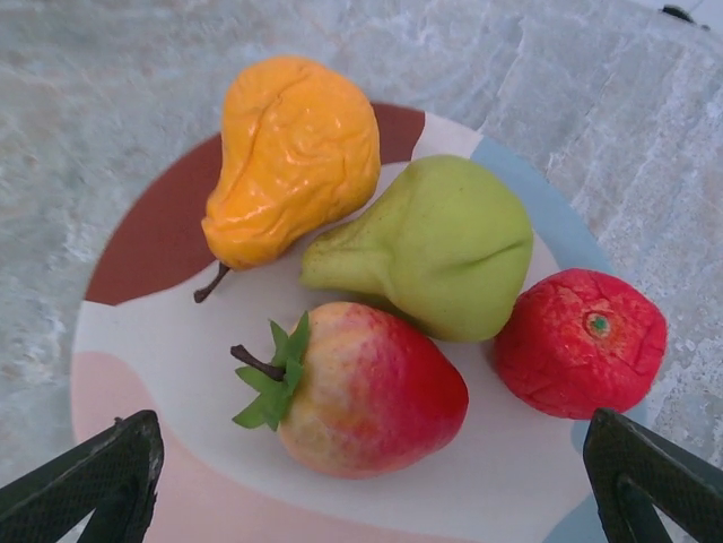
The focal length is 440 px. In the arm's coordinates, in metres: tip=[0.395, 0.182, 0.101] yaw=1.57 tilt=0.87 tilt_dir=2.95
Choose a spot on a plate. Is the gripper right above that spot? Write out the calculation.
Plate: at (148, 341)
Going straight down, the gripper lands at: (345, 440)
Error right in the image ≈ -0.073 m
Error up in the image ≈ 0.038 m
Image right, in the arm's axes = (cos(yaw), sin(yaw)) = (cos(1.57), sin(1.57)) = (0.001, 1.000)
Image up, in the arm's axes = (-sin(yaw), cos(yaw)) = (-1.000, 0.001)
Move = error right × image right + error up × image up = -0.073 × (0.001, 1.000) + 0.038 × (-1.000, 0.001) = (-0.038, -0.073) m
New position = tip + move = (0.395, 0.182) + (-0.038, -0.073) = (0.357, 0.109) m
Length of the move = √((-0.038)² + (-0.073)²) = 0.082 m
Lined up (within 0.02 m)? 0.082 ≥ 0.02, so no
